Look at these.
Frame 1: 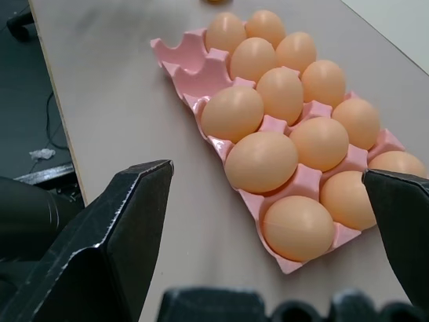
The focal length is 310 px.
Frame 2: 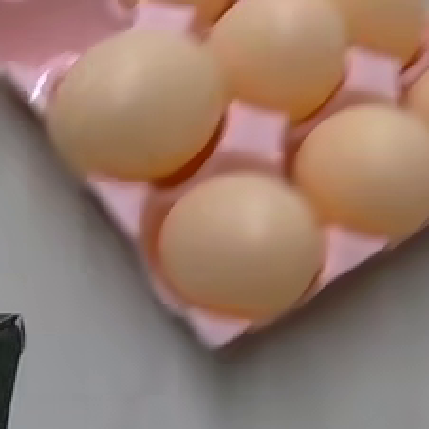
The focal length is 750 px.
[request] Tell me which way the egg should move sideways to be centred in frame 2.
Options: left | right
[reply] right
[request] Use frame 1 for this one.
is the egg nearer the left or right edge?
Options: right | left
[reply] right
